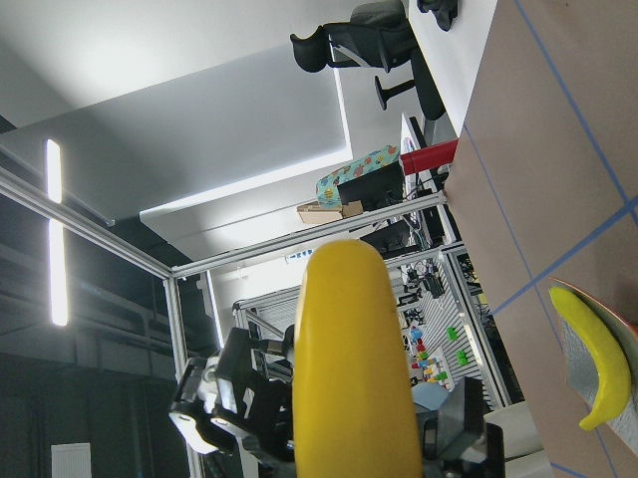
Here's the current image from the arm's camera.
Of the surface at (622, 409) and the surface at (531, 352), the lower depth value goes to the surface at (622, 409).
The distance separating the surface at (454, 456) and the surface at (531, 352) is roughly nine hundred eighty-three millimetres.
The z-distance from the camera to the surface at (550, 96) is six hundred seventy-two millimetres.
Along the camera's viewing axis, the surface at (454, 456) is two hundred eight millimetres out.
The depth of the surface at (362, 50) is two thousand eight hundred twenty-eight millimetres.
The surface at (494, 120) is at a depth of eight hundred ninety-eight millimetres.
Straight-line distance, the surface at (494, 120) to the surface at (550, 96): two hundred twenty-seven millimetres.
